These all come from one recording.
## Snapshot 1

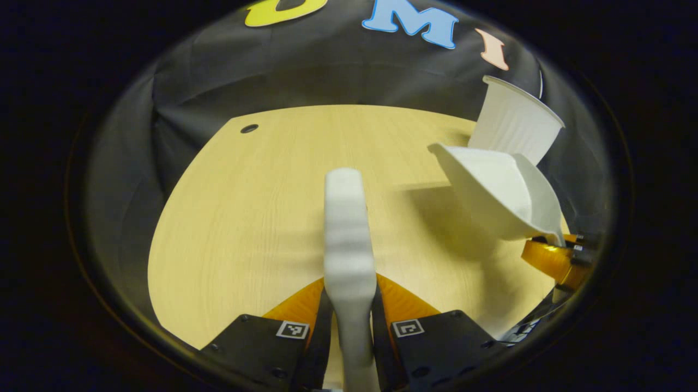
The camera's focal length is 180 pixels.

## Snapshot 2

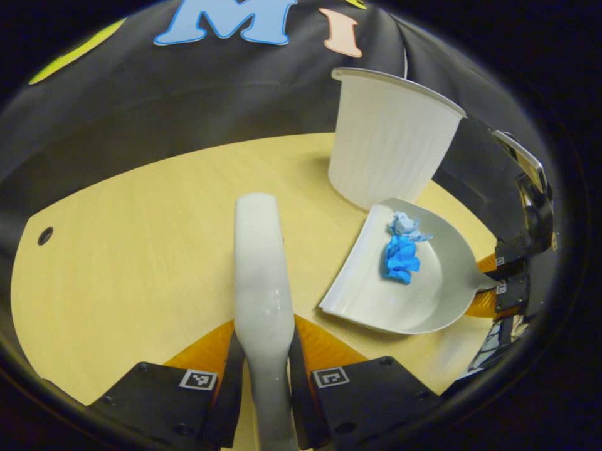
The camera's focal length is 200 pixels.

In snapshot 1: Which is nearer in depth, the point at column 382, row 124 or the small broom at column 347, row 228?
the small broom at column 347, row 228
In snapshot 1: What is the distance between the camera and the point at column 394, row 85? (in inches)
17.6 inches
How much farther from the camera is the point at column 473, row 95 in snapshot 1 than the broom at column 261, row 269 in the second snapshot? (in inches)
12.4 inches
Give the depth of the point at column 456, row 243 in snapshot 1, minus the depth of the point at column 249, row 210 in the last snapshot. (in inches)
2.6 inches
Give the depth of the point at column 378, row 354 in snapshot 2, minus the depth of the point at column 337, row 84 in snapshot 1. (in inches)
-10.3 inches
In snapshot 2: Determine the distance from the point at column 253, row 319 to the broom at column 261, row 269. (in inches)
1.4 inches
